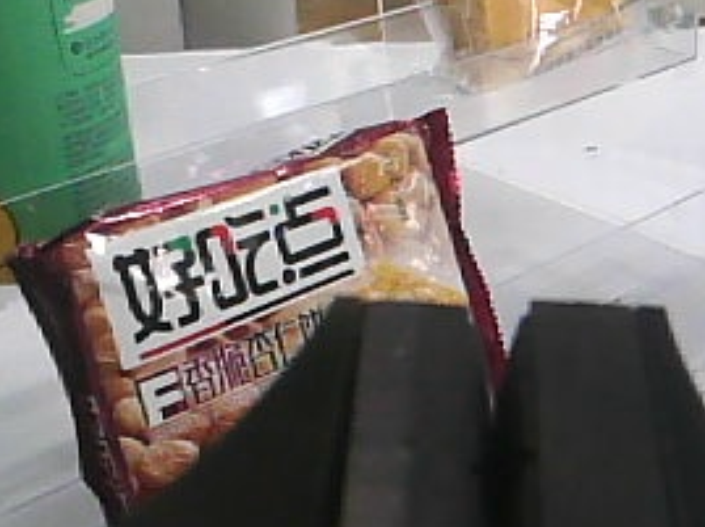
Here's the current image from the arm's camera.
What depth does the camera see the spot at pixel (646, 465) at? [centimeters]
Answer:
8.9 centimeters from the camera.
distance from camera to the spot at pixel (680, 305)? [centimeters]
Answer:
Maybe 54.7 centimeters.
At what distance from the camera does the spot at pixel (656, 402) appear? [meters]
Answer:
The spot at pixel (656, 402) sits about 0.097 meters away.
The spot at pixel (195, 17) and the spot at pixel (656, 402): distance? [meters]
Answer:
Close to 1.725 meters.
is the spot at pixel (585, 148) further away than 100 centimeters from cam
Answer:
Nope
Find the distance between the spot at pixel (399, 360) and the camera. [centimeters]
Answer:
Around 10.4 centimeters.
